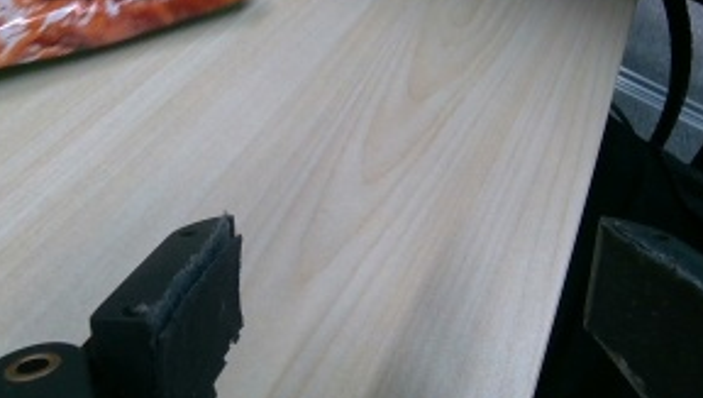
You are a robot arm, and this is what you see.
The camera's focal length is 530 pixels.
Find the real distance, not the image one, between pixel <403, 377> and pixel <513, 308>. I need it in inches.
1.6 inches.
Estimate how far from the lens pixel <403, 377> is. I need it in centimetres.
13.6 centimetres.
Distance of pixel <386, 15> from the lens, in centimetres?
21.7 centimetres.
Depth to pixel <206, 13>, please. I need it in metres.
0.199 metres.
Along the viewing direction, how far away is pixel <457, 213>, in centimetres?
16.8 centimetres.
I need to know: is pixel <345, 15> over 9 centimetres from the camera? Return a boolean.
True
